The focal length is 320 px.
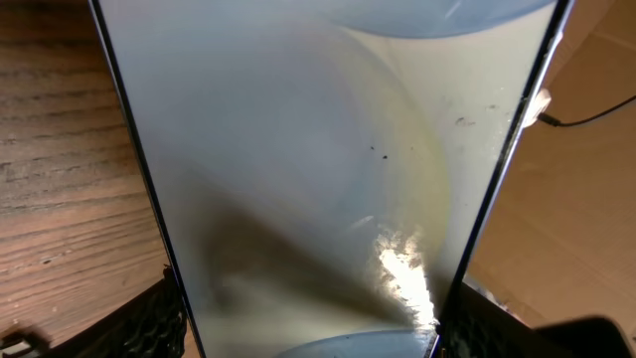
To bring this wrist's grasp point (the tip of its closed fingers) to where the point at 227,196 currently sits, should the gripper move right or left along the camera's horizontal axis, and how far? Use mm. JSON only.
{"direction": "left", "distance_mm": 19}

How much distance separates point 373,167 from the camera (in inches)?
2.59

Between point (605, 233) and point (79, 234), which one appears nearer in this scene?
point (79, 234)

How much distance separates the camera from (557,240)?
2.388 feet

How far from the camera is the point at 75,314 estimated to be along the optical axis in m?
0.153

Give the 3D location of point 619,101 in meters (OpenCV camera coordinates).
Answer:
(0.576, -0.149, 0.612)

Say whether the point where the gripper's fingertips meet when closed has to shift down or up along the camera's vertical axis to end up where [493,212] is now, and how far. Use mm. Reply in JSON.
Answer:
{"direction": "down", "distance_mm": 50}

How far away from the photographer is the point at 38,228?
114mm

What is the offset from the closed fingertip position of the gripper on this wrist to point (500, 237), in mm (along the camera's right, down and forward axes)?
(466, 113, 727)

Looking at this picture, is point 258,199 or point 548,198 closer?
point 258,199

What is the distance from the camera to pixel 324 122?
0.061m

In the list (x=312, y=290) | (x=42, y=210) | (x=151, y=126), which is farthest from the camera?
(x=42, y=210)

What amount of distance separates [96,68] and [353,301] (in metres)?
0.101

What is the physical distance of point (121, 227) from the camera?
0.140 m

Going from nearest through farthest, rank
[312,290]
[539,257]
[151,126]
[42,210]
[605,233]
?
[151,126] < [312,290] < [42,210] < [605,233] < [539,257]

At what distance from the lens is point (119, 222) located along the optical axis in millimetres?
137

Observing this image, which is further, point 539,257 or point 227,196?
point 539,257

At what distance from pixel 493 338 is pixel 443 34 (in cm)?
6.1

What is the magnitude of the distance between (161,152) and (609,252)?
2.907ft

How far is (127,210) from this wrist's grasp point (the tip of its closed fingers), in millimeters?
93

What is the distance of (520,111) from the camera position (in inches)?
2.37

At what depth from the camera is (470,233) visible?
0.074 m

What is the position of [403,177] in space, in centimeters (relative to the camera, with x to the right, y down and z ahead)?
(1.8, 0.0, 6.7)

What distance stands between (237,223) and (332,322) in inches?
1.61

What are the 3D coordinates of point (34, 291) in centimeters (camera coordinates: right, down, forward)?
(-11.6, 4.6, 13.0)

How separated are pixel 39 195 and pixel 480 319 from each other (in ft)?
0.452

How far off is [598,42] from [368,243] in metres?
0.812
